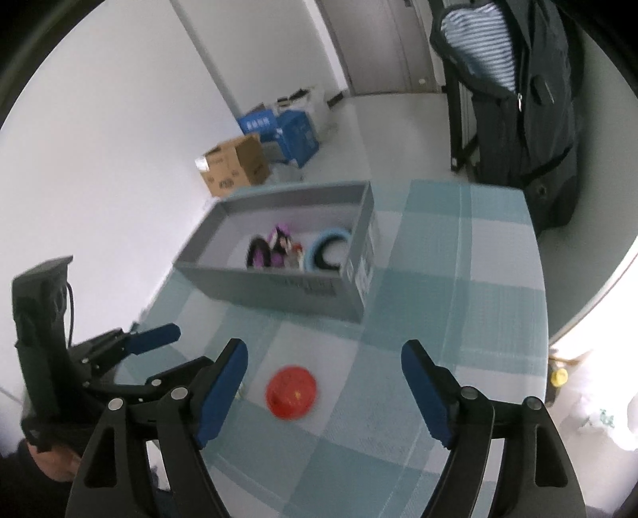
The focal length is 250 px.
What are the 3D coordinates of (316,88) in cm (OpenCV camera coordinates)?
(-5.9, -112.8, 115.3)

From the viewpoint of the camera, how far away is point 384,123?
1.34 meters

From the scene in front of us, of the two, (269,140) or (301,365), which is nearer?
(301,365)

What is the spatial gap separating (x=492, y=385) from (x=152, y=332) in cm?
27.6

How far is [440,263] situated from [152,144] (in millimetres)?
1135

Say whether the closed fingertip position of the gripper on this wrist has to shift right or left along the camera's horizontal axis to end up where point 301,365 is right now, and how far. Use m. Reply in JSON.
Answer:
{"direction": "left", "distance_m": 0.020}

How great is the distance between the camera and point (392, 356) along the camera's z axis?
163 millimetres

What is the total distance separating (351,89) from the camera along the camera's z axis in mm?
1859

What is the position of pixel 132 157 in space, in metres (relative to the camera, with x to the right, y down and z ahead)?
(-0.788, -0.488, 0.684)

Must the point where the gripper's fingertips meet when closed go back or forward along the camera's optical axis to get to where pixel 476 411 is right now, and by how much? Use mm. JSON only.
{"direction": "back", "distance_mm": 72}

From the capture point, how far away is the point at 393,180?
0.28 metres

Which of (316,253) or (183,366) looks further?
(316,253)

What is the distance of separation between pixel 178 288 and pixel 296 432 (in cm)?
24.4

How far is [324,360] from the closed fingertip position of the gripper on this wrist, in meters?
0.06

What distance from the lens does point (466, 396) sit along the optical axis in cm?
6.6

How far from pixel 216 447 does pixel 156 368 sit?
12.9 centimetres

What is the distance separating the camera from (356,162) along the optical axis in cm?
111.7

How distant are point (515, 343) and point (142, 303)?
3.955 feet

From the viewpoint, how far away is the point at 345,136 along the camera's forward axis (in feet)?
4.44

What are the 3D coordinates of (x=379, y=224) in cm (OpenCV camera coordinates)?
(5.5, -5.3, 24.3)

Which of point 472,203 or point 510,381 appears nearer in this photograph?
point 510,381

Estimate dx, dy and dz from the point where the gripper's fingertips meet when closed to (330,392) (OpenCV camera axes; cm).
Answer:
(0.2, 4.6, 3.2)

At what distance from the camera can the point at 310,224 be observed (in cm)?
24.8

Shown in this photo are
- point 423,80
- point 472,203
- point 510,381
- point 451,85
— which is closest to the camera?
point 510,381

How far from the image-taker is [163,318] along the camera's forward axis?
0.864ft

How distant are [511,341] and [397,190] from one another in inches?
8.08

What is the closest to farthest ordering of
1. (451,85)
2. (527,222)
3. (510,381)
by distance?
1. (510,381)
2. (527,222)
3. (451,85)
